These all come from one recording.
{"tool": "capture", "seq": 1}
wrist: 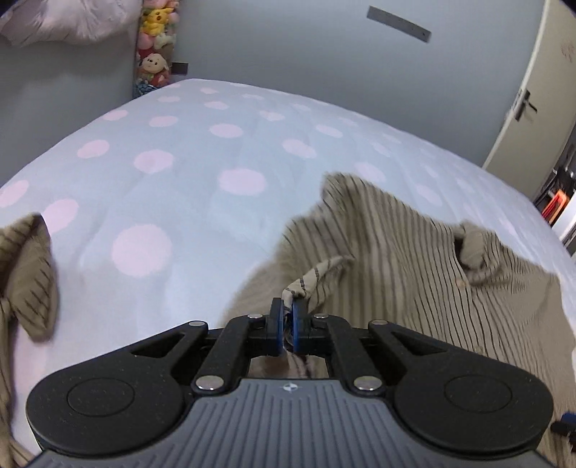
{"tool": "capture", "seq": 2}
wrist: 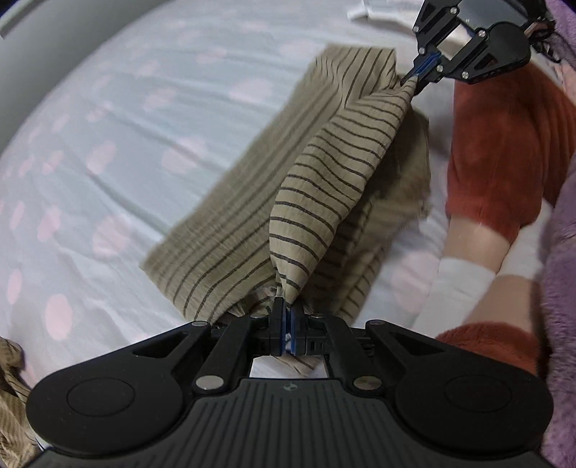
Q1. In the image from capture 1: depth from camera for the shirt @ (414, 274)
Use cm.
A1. 30.5 cm

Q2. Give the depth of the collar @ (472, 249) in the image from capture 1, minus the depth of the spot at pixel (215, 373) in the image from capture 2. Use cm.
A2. 28.8 cm

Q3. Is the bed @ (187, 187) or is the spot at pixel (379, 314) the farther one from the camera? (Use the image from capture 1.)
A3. the bed @ (187, 187)

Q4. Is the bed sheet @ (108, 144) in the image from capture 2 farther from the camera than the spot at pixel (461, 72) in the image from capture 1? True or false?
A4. false

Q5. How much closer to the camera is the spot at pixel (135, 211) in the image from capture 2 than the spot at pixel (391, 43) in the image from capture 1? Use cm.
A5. 90.5 cm

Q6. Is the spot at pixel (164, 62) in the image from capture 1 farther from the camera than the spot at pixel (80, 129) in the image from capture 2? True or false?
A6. true

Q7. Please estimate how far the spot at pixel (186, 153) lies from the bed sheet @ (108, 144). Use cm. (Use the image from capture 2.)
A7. 18.5 cm

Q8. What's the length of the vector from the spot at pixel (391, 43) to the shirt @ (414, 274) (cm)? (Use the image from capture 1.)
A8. 156.0 cm

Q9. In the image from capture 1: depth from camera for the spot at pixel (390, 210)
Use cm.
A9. 32.8 cm

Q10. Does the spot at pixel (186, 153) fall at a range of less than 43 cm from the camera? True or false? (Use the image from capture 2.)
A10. true

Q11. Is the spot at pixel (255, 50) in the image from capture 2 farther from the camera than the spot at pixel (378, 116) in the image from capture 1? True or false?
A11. false

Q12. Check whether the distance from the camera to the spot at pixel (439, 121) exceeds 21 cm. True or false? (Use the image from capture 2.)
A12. true

